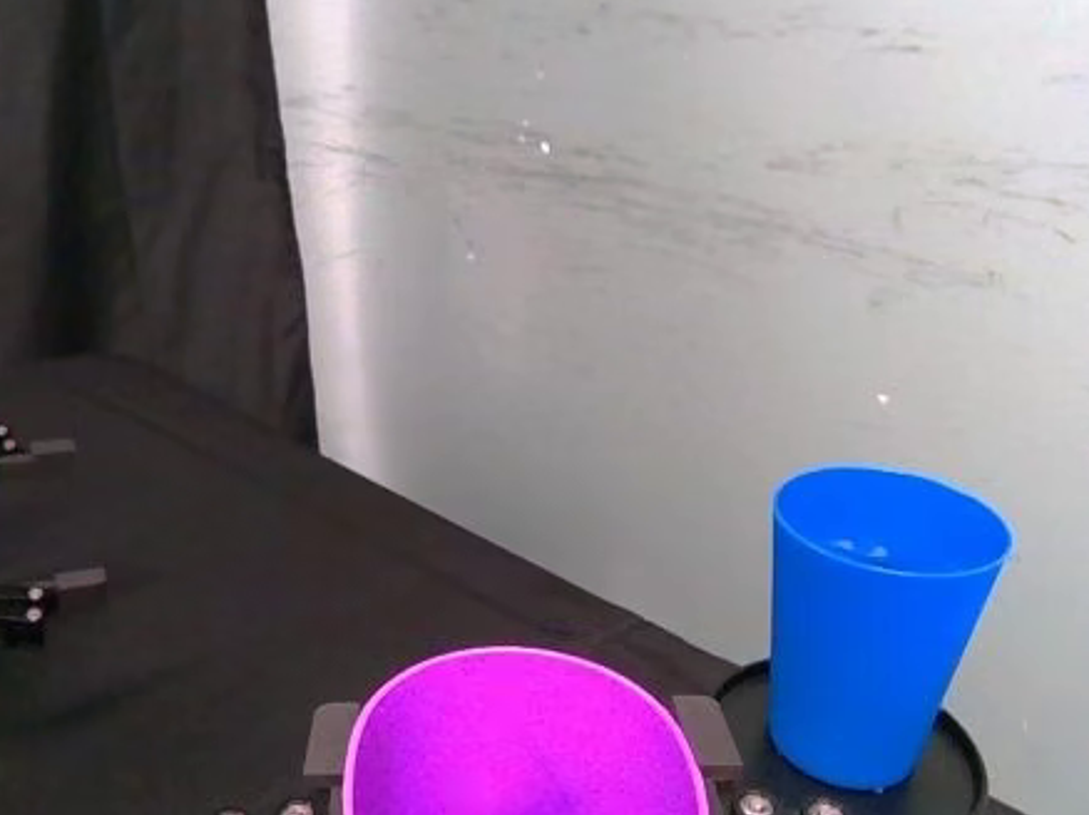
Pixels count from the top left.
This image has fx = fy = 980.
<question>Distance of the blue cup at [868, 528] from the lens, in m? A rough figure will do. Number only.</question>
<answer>0.31</answer>
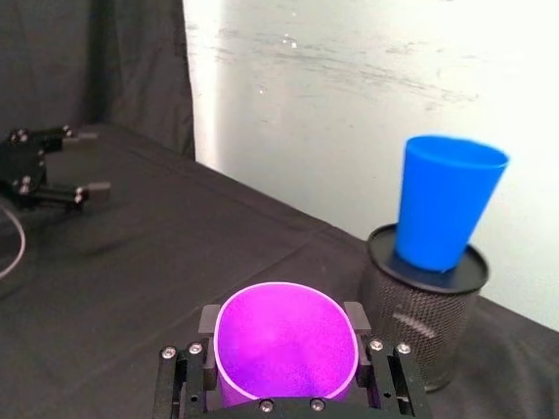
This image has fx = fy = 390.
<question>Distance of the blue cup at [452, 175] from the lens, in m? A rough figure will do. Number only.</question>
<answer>0.23</answer>
